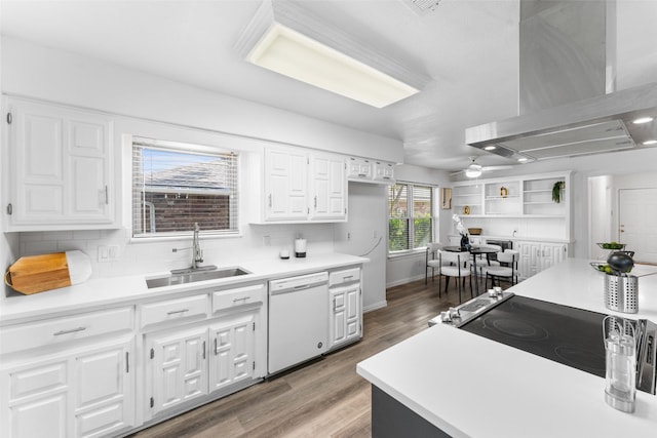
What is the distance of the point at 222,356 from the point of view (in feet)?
6.86

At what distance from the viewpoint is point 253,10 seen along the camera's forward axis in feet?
4.84

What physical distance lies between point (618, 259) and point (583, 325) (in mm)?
523

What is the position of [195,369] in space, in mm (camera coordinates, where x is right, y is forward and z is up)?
(-984, 1972, -1118)

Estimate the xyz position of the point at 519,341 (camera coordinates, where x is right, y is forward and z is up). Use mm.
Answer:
(864, 1201, -551)

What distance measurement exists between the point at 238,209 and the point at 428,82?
217cm

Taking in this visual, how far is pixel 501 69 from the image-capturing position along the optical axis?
2043 mm

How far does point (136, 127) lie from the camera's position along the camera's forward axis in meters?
2.11

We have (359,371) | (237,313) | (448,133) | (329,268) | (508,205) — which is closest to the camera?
(359,371)

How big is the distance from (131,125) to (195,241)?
3.47 ft

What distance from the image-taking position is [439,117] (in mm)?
3080

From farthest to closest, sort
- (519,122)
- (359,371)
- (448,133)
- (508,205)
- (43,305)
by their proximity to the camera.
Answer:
(508,205) > (448,133) > (43,305) > (519,122) > (359,371)

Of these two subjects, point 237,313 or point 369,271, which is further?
point 369,271

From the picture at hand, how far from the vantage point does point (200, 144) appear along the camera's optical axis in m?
2.41

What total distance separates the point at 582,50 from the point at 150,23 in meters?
2.34

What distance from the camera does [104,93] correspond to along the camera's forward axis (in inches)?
76.5

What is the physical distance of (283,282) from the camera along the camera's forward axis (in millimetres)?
2404

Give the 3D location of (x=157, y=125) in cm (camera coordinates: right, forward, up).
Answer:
(-141, 219, 77)

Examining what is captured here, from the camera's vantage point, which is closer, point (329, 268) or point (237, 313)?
point (237, 313)

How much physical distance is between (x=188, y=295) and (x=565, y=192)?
21.0ft

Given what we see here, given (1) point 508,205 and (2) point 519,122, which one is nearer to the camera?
(2) point 519,122

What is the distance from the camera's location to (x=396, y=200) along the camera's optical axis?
5.56m

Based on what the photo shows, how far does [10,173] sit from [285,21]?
194 centimetres
